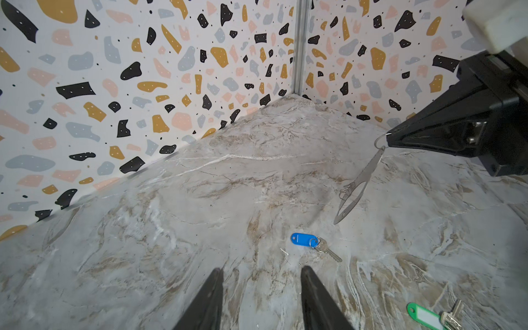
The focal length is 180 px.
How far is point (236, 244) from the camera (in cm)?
34.7
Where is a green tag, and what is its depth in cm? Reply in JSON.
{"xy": [422, 315], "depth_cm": 26.3}
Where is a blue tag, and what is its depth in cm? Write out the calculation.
Position in the image: (305, 239)
Endpoints: (290, 237), (318, 242)
Size in pixels = sqrt((318 - 290)^2 + (242 - 237)^2) = 28 px
Physical size ≈ 5.1 cm
Distance from the camera = focal length * physical size / size in pixels = 180 * 5.1 / 28 = 32.8 cm
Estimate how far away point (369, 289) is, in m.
0.288
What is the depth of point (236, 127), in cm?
61.6
